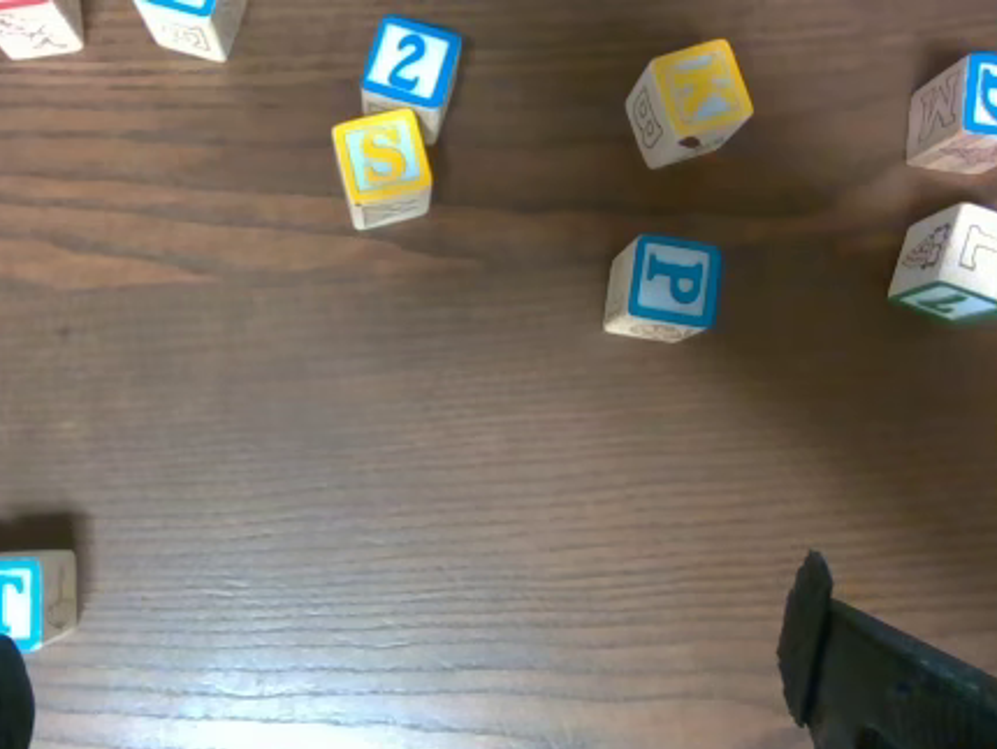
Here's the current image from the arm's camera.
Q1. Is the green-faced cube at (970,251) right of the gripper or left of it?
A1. Right

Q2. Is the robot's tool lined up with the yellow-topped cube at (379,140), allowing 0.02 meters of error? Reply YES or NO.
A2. NO

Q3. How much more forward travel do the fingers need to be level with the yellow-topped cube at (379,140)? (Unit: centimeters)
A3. 20.6 centimeters

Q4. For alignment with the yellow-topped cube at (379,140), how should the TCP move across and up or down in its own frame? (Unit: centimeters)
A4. 0.7 centimeters left / 4.9 centimeters up

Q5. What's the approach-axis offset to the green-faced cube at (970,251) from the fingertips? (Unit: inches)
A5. 7.5 inches

